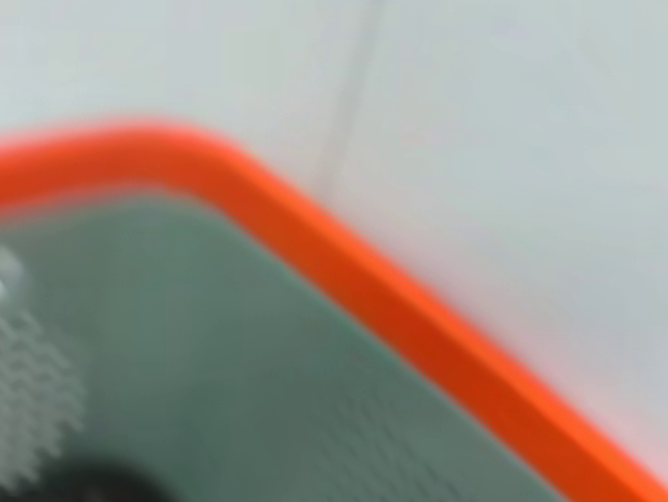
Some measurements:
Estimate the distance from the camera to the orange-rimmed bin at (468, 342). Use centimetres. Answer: about 35.8 cm
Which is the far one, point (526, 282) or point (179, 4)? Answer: point (179, 4)
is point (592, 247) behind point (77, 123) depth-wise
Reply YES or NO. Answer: NO
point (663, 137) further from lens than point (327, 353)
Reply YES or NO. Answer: NO
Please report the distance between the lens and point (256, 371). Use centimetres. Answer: about 42.0 cm
